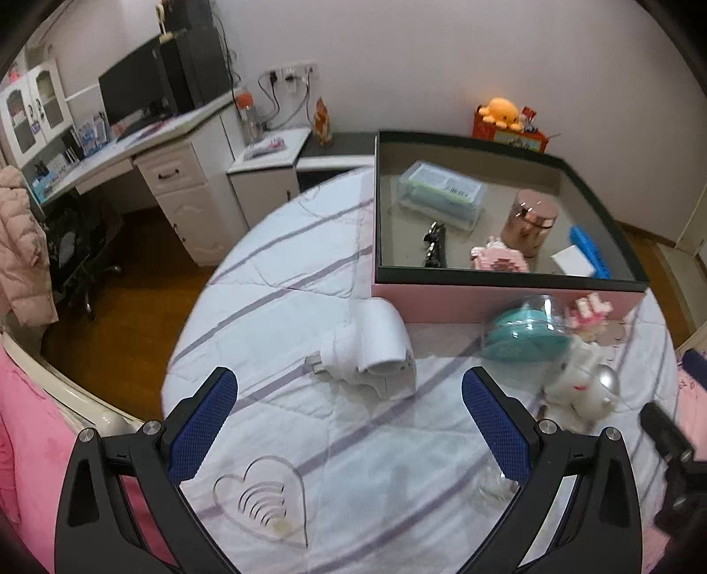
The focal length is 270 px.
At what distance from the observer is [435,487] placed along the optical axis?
0.127 meters

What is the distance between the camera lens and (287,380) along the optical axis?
0.585ft

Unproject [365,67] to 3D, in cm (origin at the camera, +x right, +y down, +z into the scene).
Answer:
(8.4, -97.9, 89.5)

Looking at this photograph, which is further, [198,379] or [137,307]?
[137,307]

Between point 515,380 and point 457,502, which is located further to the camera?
point 515,380

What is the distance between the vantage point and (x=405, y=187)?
0.256 m

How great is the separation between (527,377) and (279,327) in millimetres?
194

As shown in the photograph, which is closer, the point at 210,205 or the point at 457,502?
the point at 457,502

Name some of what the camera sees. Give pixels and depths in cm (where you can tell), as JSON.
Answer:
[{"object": "clear case", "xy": [439, 194]}, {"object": "white plug", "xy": [376, 348], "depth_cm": 14.3}, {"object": "rose-gold tin", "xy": [528, 225], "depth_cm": 20.2}]

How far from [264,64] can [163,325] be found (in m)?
1.296

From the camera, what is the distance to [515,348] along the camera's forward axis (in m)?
0.157

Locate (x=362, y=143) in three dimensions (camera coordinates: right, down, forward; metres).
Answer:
(0.070, -0.644, 1.072)

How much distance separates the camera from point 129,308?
113.2 centimetres

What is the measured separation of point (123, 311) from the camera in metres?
1.123

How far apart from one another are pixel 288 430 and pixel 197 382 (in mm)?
82

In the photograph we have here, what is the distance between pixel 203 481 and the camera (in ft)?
0.432

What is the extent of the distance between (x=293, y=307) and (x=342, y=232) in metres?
0.094

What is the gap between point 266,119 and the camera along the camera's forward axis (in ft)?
3.645
